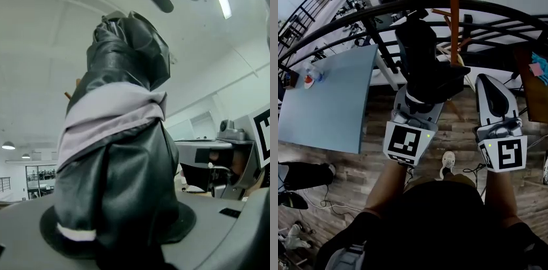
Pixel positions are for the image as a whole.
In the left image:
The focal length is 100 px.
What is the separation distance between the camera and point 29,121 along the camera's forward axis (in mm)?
2806

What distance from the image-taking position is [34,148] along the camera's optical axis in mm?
4036

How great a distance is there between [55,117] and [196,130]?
6193mm

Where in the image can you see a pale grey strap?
[110,115]

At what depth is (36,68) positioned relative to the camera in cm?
138.9

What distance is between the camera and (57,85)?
2.16 m

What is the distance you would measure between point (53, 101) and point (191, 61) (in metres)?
4.46

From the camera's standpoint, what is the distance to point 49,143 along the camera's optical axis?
463.8cm

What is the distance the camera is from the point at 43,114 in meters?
2.92

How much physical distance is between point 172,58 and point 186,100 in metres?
1.24

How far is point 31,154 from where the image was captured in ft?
12.89

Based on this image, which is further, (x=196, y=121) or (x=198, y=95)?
(x=196, y=121)

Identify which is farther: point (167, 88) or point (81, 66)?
point (167, 88)

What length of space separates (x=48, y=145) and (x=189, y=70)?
7.49 metres

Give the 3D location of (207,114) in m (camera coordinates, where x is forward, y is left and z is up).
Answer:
(3.788, -3.081, 0.865)

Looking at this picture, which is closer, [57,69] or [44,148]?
[57,69]

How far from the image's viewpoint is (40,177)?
13.811 feet

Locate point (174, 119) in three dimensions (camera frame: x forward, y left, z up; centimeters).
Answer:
(432.1, -174.6, 68.8)
